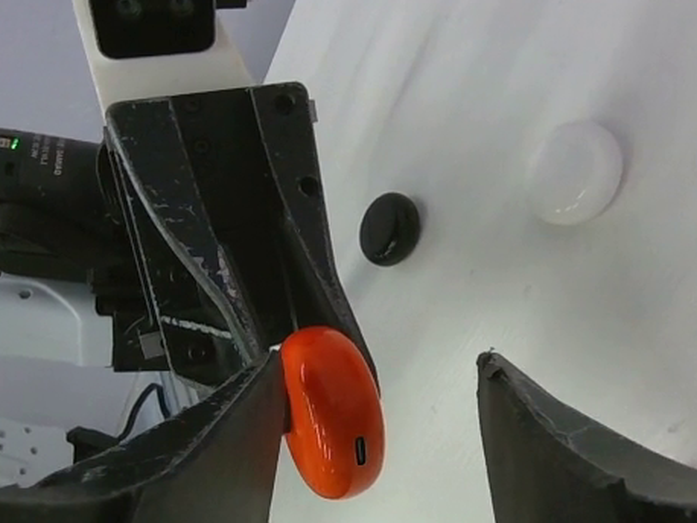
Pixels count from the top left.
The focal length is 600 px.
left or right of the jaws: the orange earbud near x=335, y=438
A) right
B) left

B

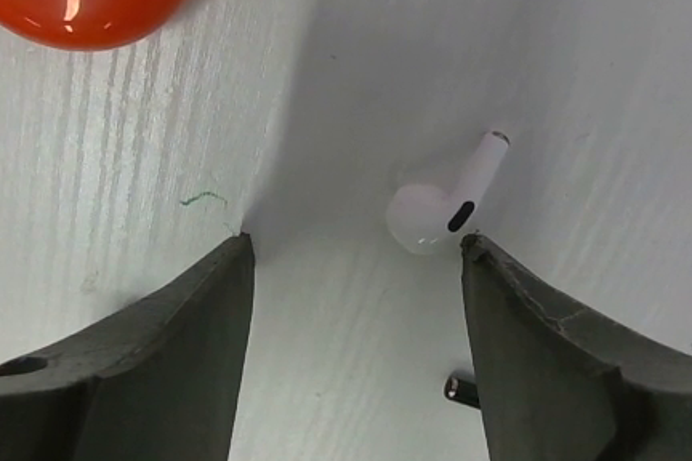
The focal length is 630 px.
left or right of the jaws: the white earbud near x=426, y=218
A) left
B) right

B

